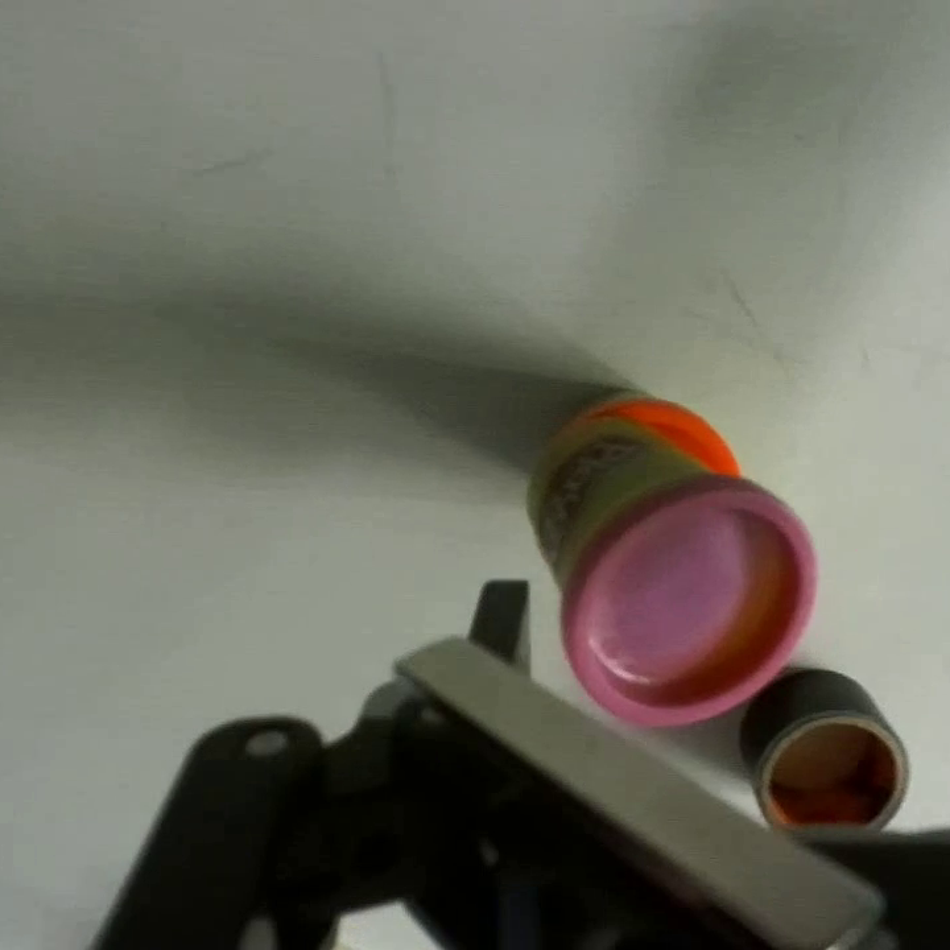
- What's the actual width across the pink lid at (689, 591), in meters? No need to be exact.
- About 0.05 meters.
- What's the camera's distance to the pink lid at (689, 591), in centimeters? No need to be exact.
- It's about 19 centimeters away.
